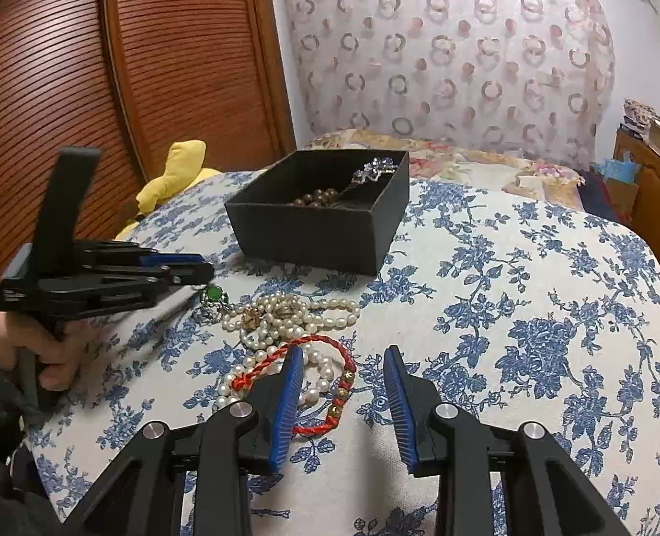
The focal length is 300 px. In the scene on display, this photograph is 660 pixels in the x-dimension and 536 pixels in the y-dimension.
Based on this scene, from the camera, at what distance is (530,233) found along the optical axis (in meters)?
0.231

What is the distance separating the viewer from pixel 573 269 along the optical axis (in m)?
0.186

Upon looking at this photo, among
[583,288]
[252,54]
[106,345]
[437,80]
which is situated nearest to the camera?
[583,288]

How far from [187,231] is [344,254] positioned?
22.5 centimetres

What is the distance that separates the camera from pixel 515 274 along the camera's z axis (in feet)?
0.641

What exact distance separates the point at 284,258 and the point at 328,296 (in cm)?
5.9

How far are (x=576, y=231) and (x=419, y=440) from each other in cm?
29.0

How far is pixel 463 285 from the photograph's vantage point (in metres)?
0.197

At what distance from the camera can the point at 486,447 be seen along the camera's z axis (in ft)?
0.191

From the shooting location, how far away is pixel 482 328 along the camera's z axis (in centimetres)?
16.6

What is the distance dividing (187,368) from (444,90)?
209.7 cm

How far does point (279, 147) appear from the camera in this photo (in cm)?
139.9

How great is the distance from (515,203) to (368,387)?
0.258 metres

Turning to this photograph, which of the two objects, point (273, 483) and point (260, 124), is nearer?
point (273, 483)

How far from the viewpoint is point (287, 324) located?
180 mm

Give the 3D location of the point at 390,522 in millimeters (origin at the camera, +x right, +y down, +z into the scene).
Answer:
(25, 112, 92)

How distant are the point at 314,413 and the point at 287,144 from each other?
5.047 ft

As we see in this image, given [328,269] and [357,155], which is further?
[357,155]

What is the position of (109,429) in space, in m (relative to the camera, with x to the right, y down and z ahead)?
(-0.157, 0.110, 0.140)

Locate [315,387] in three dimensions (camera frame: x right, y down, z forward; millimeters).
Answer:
(-8, 65, 151)

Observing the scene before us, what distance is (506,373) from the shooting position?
5.45 inches

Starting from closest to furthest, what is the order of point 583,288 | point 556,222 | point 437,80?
point 583,288 < point 556,222 < point 437,80

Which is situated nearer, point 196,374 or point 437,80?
point 196,374
